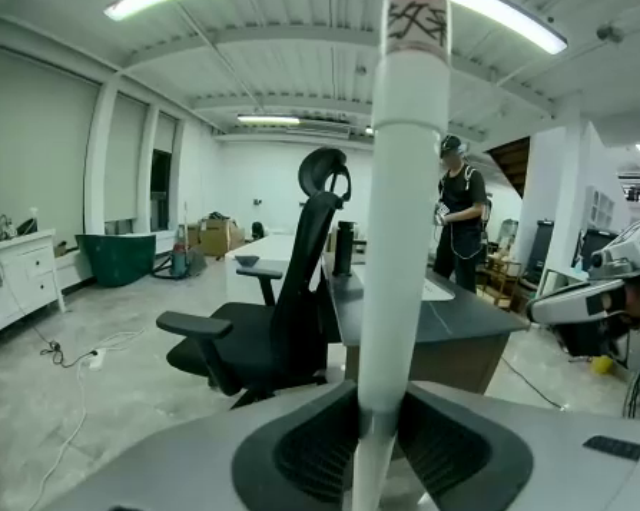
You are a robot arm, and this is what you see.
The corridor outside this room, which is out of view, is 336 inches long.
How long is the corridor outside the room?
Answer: The corridor is 336 inches long.
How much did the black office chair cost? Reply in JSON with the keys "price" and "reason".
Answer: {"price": null, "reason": "The photo doesn't show what the chair cost."}
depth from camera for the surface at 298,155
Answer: Relative to the camera, the surface at 298,155 sits at a depth of 5.02 m.
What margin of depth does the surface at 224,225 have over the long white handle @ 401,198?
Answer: The difference in camera distance, the surface at 224,225 minus the long white handle @ 401,198, is 3.88 m.
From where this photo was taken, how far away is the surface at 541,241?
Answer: The surface at 541,241 is at a depth of 1.97 m.
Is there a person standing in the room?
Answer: Yes, there is.
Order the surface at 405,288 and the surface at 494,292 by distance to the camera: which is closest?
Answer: Comparing how far the surface at 405,288 and the surface at 494,292 are from the camera, the nearer is the surface at 405,288.
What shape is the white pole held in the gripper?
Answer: A long cylinder
